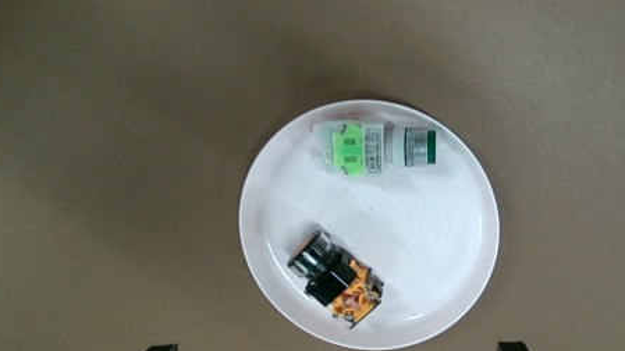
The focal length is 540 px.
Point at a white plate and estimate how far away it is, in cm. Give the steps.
Pixel: (423, 224)
Opposite edges: (240, 224), (499, 224)
Size in pixels = 499 − 240 = 259 px
Actual size ≈ 18.7 cm
Distance from the camera = focal length × actual size ÷ size in pixels = 540 × 18.7 ÷ 259 = 39.0 cm
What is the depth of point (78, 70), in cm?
40.2
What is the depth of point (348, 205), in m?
0.392
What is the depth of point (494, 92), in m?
0.369
